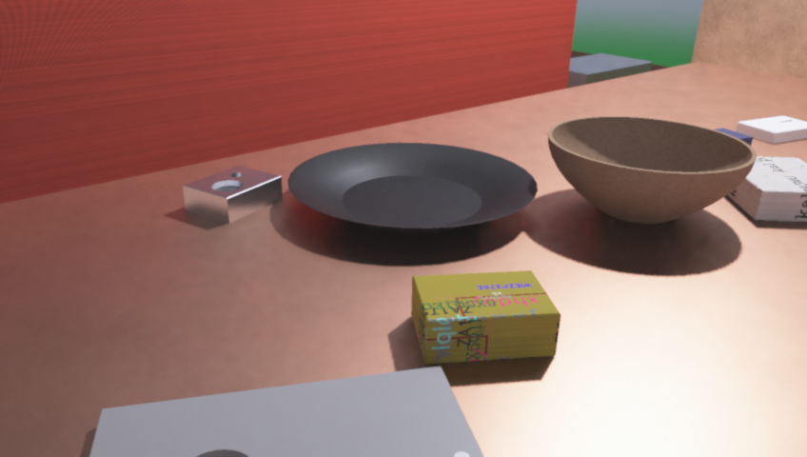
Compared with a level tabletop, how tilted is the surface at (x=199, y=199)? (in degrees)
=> 90
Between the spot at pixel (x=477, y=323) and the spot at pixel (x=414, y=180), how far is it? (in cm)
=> 28
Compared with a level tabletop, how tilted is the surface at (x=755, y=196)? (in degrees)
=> 90
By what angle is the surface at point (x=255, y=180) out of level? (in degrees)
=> 1
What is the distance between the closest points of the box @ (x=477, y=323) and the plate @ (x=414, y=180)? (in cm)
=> 8
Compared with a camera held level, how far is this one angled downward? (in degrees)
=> 24
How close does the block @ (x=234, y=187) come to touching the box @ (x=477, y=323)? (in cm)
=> 20
